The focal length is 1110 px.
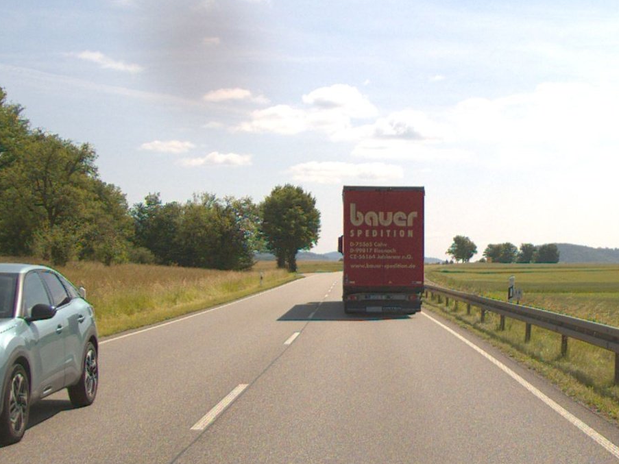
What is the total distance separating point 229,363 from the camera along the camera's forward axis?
59.5 feet

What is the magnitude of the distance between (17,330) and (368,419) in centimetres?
357

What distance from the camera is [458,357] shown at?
1920 cm

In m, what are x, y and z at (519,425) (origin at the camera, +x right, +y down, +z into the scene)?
(2.08, 1.83, 10.78)

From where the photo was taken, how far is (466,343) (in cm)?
2302

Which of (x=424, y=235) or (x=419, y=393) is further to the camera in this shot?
(x=424, y=235)

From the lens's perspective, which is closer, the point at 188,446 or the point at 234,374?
the point at 188,446

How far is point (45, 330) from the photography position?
11232 mm

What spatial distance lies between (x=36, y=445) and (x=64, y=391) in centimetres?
158

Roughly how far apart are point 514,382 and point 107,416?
236 inches

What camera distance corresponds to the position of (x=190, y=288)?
58.4 meters

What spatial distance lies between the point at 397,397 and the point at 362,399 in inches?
18.1

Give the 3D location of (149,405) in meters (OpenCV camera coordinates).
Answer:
(-1.80, 1.86, 12.62)

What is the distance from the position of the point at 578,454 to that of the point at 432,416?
8.30 feet

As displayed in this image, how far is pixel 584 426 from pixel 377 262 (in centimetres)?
2315

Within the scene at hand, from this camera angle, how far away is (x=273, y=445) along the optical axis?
968cm

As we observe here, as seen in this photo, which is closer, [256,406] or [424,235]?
[256,406]

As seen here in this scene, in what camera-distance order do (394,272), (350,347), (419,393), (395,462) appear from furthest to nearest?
1. (394,272)
2. (350,347)
3. (419,393)
4. (395,462)

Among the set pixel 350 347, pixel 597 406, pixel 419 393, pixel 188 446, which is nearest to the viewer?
pixel 188 446

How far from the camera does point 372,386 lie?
1444cm

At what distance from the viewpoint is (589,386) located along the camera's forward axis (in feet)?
46.0

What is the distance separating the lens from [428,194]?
33425mm

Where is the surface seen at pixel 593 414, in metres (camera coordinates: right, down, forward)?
(3.05, 1.87, 11.64)
